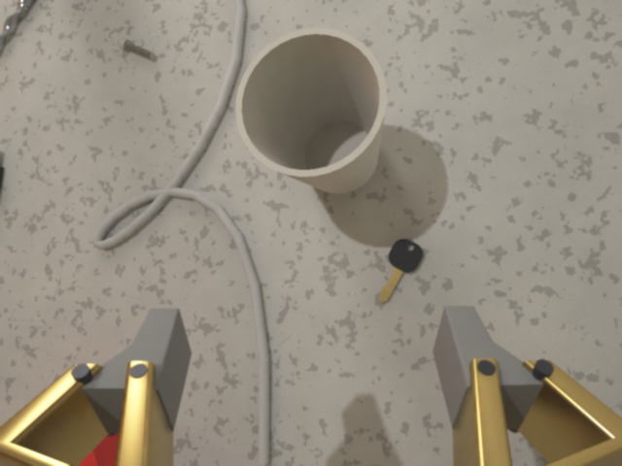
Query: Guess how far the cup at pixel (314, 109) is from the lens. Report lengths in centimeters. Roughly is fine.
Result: The cup at pixel (314, 109) is at a depth of 27 cm.
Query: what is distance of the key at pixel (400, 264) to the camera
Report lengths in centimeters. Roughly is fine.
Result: The camera is separated from the key at pixel (400, 264) by 27 cm.
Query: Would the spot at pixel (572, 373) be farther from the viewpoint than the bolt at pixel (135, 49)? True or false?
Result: false
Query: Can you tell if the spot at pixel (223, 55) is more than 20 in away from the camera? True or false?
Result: false
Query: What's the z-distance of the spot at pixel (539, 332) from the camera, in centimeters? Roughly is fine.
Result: Looking through the camera, the spot at pixel (539, 332) is about 26 cm away.
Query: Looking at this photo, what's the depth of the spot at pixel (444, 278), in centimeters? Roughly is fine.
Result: The camera sees the spot at pixel (444, 278) at a depth of 27 cm.
